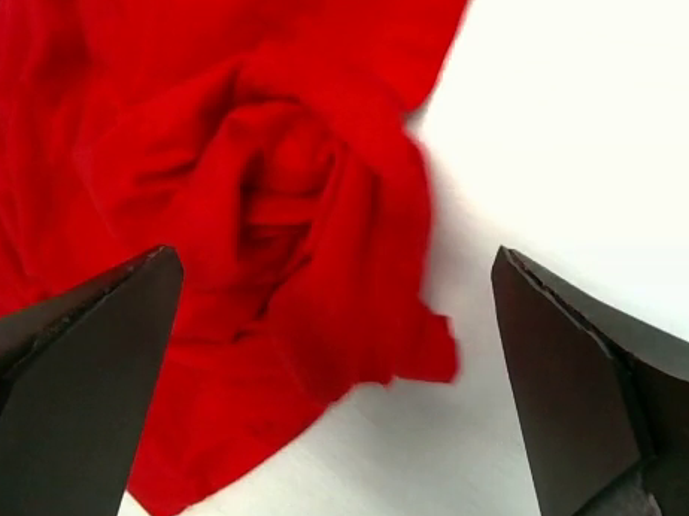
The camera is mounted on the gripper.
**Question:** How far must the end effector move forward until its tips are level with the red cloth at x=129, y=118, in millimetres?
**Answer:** 96

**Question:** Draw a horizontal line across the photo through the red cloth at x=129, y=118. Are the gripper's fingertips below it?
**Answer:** yes

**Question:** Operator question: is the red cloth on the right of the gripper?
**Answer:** no

